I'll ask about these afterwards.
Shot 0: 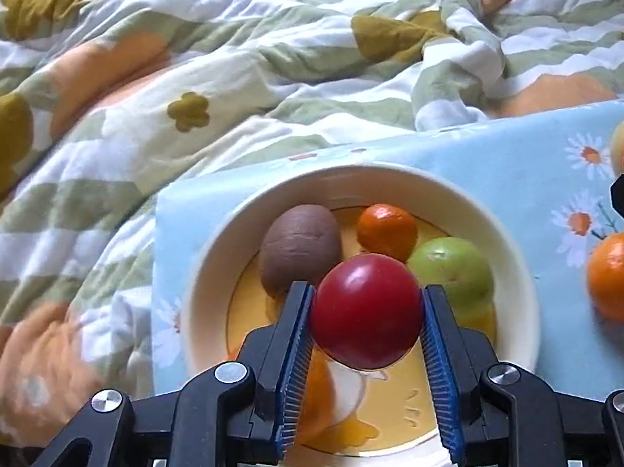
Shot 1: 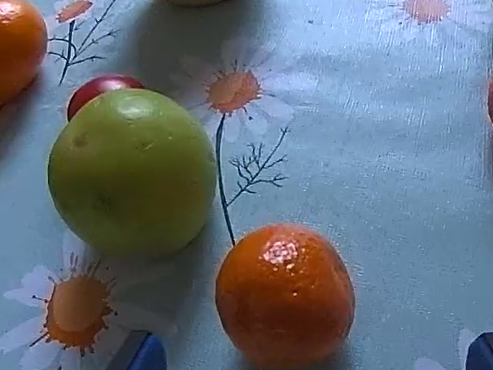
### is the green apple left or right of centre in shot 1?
left

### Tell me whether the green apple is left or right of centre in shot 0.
right

